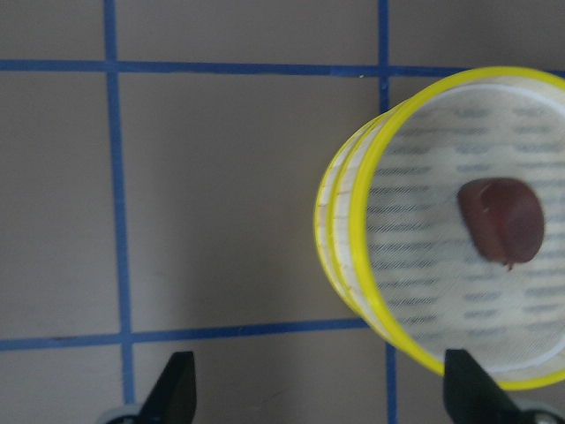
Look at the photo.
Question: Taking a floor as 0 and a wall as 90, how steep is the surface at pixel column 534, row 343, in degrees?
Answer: 19

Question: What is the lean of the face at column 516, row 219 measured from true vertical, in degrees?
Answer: 85

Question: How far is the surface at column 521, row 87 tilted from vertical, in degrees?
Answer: 30

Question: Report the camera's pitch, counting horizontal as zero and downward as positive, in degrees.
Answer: 82

